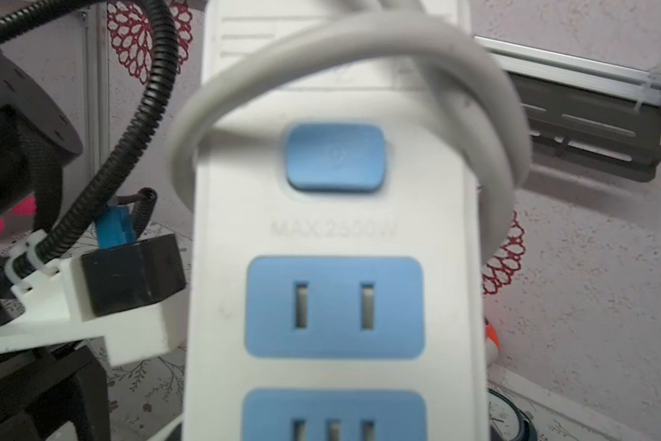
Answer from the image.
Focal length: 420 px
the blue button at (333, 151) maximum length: 0.018 m.
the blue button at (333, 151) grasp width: 0.012 m.
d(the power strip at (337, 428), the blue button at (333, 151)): 0.045 m.
